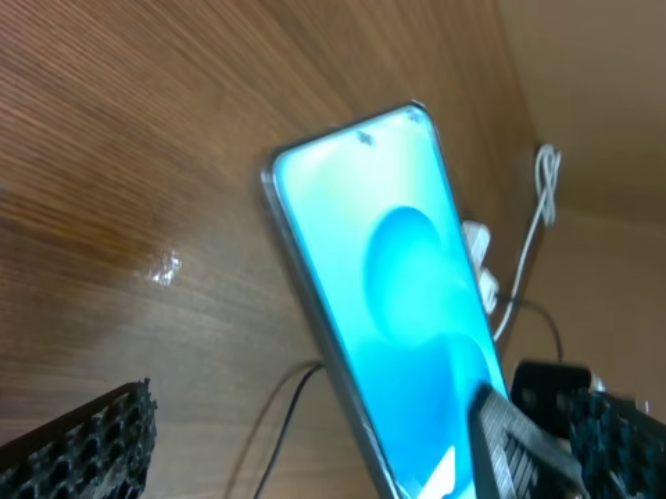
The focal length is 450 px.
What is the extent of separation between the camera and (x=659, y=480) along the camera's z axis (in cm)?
6.8

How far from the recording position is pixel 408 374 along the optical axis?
0.406 feet

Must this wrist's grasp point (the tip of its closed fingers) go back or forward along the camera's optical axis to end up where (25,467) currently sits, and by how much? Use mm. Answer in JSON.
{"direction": "back", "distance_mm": 30}

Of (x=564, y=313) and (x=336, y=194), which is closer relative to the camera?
(x=336, y=194)

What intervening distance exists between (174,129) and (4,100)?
6.8 centimetres

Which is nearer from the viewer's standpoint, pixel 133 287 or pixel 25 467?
pixel 25 467

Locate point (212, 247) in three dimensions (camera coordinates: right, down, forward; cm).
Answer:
(-6.7, -0.1, 26.2)

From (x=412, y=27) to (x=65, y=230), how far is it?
0.977ft

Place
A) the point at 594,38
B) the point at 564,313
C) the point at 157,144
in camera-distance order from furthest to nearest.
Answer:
the point at 564,313 → the point at 594,38 → the point at 157,144

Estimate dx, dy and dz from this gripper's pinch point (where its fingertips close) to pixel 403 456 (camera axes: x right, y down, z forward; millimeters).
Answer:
(12, 23, 27)

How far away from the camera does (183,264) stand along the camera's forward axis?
249 millimetres

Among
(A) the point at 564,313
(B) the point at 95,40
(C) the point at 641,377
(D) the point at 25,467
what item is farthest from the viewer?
(A) the point at 564,313

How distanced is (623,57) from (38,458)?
59.9cm

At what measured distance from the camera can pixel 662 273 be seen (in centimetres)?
73.8

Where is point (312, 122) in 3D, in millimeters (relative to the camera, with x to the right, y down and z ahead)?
(-13, -84, 300)

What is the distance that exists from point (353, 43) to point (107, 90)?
6.88 inches

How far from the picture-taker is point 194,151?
9.42 inches

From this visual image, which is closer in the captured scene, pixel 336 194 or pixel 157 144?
pixel 336 194

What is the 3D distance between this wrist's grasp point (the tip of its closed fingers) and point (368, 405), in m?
0.020

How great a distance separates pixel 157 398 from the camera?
10.05 inches

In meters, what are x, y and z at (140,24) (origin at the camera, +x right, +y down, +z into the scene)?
(-0.084, -0.099, 0.205)

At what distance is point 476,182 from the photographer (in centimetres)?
54.1

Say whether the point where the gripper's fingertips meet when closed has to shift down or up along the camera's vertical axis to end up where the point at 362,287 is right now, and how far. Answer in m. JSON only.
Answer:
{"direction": "up", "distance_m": 0.025}

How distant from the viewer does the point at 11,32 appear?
173 millimetres

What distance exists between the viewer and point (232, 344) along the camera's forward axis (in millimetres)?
290

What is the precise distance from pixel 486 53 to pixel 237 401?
430 mm

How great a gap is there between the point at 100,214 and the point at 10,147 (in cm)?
4.2
